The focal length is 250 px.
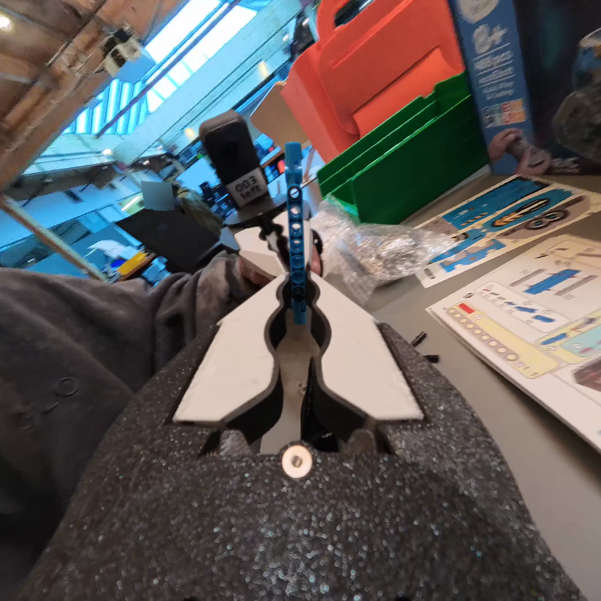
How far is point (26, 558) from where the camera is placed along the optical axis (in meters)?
0.216

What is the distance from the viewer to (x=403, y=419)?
0.063m

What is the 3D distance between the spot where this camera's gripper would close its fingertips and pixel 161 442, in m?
0.110

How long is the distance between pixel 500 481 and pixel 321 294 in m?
0.079

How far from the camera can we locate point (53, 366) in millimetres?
303

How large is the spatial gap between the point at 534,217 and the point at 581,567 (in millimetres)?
277

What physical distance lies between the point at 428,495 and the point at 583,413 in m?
0.147

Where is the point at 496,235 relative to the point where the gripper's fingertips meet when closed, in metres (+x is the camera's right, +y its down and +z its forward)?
(0.210, -0.054, 0.117)

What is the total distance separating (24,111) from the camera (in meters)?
3.612

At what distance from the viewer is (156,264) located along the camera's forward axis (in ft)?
14.810

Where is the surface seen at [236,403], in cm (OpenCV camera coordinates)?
(-1.7, 2.7, 6.7)

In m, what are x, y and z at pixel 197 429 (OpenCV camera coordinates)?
(-0.025, 0.031, 0.061)

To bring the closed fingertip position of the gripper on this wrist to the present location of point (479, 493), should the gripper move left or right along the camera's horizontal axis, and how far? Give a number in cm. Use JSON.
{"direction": "right", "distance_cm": 3.6}

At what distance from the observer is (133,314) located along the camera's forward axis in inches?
15.60

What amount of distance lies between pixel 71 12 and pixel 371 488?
18.175 feet

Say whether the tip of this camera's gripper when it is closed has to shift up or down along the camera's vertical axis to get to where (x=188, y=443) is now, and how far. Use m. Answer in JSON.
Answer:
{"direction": "down", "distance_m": 0.048}

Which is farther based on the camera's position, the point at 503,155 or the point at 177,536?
the point at 503,155

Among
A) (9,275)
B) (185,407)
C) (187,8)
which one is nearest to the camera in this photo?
(185,407)

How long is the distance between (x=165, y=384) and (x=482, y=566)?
0.251ft

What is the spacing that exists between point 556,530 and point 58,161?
691.4 cm

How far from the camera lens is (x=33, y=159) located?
13.076 ft

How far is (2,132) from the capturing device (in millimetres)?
3698

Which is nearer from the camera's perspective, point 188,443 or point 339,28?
point 188,443

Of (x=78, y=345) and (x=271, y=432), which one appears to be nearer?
(x=271, y=432)

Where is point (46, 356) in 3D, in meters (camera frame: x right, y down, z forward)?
(-0.301, 0.067, 0.299)

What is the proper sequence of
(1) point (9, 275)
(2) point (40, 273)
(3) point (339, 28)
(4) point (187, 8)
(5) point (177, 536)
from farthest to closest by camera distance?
(4) point (187, 8)
(3) point (339, 28)
(2) point (40, 273)
(1) point (9, 275)
(5) point (177, 536)

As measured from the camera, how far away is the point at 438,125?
0.329 m
